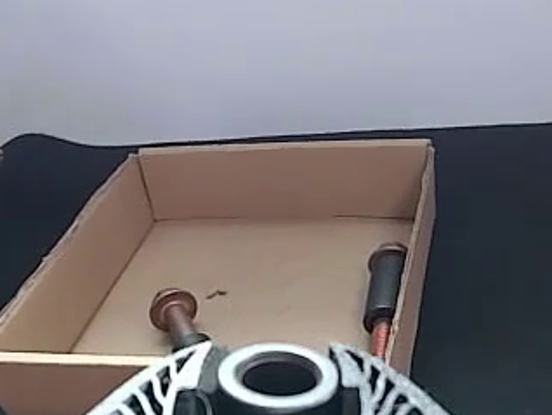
[request] Any idea how far the surface at (x=138, y=117) is from the surface at (x=434, y=348), in centimeters? No need to be exact.
[reply] The surface at (x=434, y=348) lies at a distance from the surface at (x=138, y=117) of about 29 centimetres.
[request] So is the surface at (x=150, y=407) further from the camera than 20 centimetres, would you say?
[reply] No.
[request] camera to the surface at (x=309, y=164) distance pls
In centimeters, please. No need to be exact.
[reply] Seen from the camera, the surface at (x=309, y=164) lies at a depth of 39 centimetres.
[request] Say which is nearer to the lens: the surface at (x=434, y=348) or the surface at (x=138, y=117).
[reply] Looking at the surface at (x=434, y=348) and the surface at (x=138, y=117), what sits nearer the lens is the surface at (x=434, y=348).
[request] Looking at this photo, what's the depth of the surface at (x=414, y=375), in centimeters? No need to be exact.
[reply] Measured from the camera, the surface at (x=414, y=375) is 30 centimetres away.
